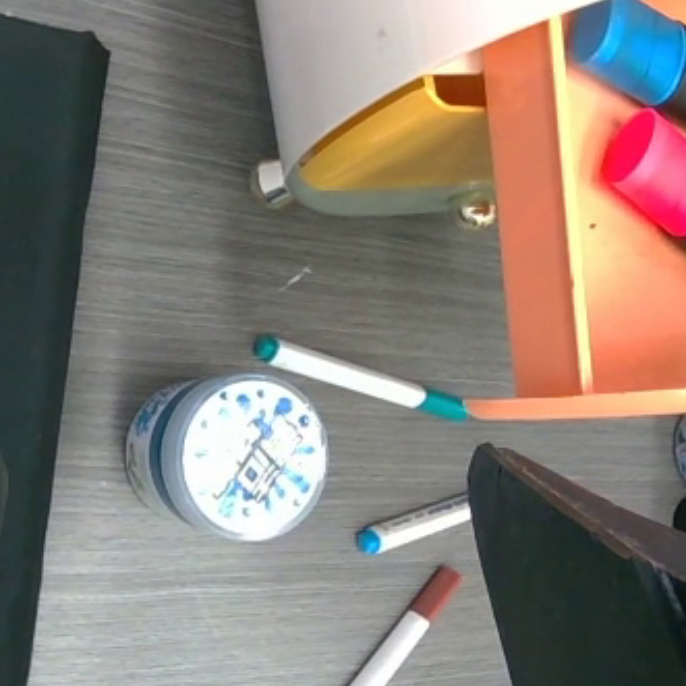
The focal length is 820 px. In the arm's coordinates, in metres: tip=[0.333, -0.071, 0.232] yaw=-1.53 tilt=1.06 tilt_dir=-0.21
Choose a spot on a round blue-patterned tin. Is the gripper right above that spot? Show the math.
Round blue-patterned tin: at (224, 450)
Where the gripper would land: (38, 467)
Gap right in the image: about 0.058 m
Gap up in the image: about 0.006 m
Image right, in the arm's axes = (cos(yaw), sin(yaw)) = (cos(-1.53), sin(-1.53)) = (0.041, -0.999)
Image up, in the arm's axes = (-sin(yaw), cos(yaw)) = (0.999, 0.041)
Move = gap right * image right + gap up * image up = 0.058 * (0.041, -0.999) + 0.006 * (0.999, 0.041) = (0.008, -0.058) m
Goal = tip + move = (0.333, -0.071) + (0.008, -0.058) = (0.341, -0.129) m
Length of the move = sqrt(0.008^2 + (-0.058)^2) = 0.059 m
Lined up (within 0.02 m)? 0.059 >= 0.02, so no
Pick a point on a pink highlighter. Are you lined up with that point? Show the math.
Pink highlighter: at (672, 181)
Where the gripper would land: (38, 467)
Gap right in the image: about 0.148 m
Gap up in the image: about 0.082 m
Image right, in the arm's axes = (cos(yaw), sin(yaw)) = (cos(-1.53), sin(-1.53)) = (0.041, -0.999)
Image up, in the arm's axes = (-sin(yaw), cos(yaw)) = (0.999, 0.041)
Move = gap right * image right + gap up * image up = 0.148 * (0.041, -0.999) + 0.082 * (0.999, 0.041) = (0.088, -0.144) m
Goal = tip + move = (0.333, -0.071) + (0.088, -0.144) = (0.421, -0.215) m
Length of the move = sqrt(0.088^2 + (-0.144)^2) = 0.169 m
Lined up (within 0.02 m)? 0.169 >= 0.02, so no
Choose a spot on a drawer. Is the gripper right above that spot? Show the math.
Drawer: at (620, 326)
Where the gripper would land: (38, 467)
Gap right in the image: about 0.145 m
Gap up in the image: about 0.041 m
Image right, in the arm's axes = (cos(yaw), sin(yaw)) = (cos(-1.53), sin(-1.53)) = (0.041, -0.999)
Image up, in the arm's axes = (-sin(yaw), cos(yaw)) = (0.999, 0.041)
Move = gap right * image right + gap up * image up = 0.145 * (0.041, -0.999) + 0.041 * (0.999, 0.041) = (0.047, -0.143) m
Goal = tip + move = (0.333, -0.071) + (0.047, -0.143) = (0.380, -0.214) m
Length of the move = sqrt(0.047^2 + (-0.143)^2) = 0.151 m
Lined up (within 0.02 m)? 0.151 >= 0.02, so no
